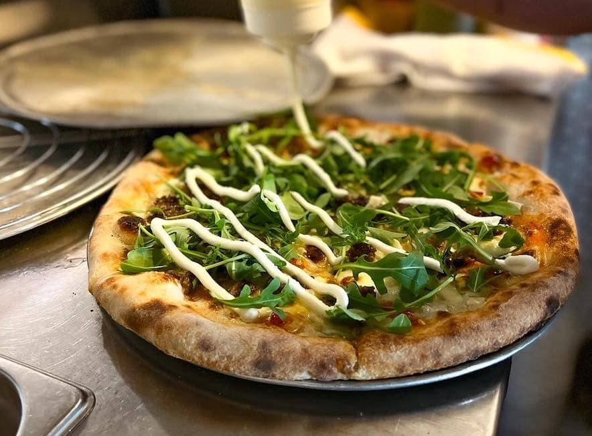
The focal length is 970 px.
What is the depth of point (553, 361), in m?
0.664
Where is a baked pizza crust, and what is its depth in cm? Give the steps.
Location: (329, 354)
Edges: (98, 301), (574, 280)
Apparent size = √((574 - 98)² + (301 - 280)²) = 476 px
Real size ≈ 29.5 cm
Depth = focal length × real size / apparent size = 970 × 29.5 / 476 = 60.1 cm
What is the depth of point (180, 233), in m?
0.682
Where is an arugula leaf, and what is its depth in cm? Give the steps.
Location: (394, 270)
Edges: (337, 266), (427, 274)
Apparent size = √((427 - 337)² + (274 - 266)²) = 90 px
Real size ≈ 5.9 cm
Depth = focal length × real size / apparent size = 970 × 5.9 / 90 = 63.6 cm
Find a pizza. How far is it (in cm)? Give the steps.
Location: (329, 250)
Edges: (92, 250), (577, 250)
Apparent size = 577 - 92 = 485 px
Real size ≈ 33.7 cm
Depth = focal length × real size / apparent size = 970 × 33.7 / 485 = 67.4 cm
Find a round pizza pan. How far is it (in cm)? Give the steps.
Location: (316, 384)
Edges: (118, 334), (534, 341)
Apparent size = √((534 - 118)² + (341 - 334)²) = 416 px
Real size ≈ 25.2 cm
Depth = focal length × real size / apparent size = 970 × 25.2 / 416 = 58.8 cm
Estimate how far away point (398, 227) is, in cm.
71.4
